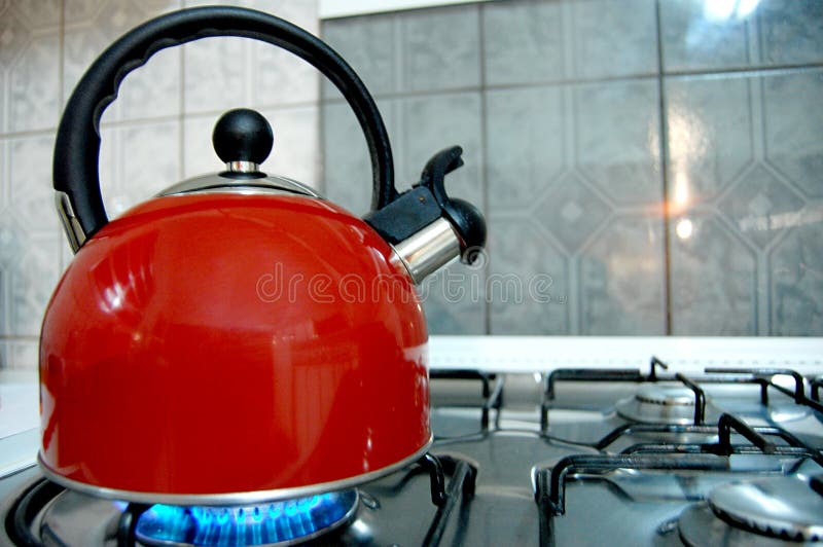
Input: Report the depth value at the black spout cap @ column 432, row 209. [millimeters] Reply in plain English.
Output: The estimated depth of the black spout cap @ column 432, row 209 from the camera is 406mm.
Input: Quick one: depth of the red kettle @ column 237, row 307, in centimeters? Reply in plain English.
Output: The red kettle @ column 237, row 307 sits 31.5cm from the camera.
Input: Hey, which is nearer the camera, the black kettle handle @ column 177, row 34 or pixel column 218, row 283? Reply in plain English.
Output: Between the black kettle handle @ column 177, row 34 and pixel column 218, row 283, the lens is nearest to pixel column 218, row 283.
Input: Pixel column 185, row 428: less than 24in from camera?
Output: Yes
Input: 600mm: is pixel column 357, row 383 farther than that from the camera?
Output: No
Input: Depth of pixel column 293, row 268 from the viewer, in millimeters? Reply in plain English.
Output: The range from the camera to pixel column 293, row 268 is 331mm.
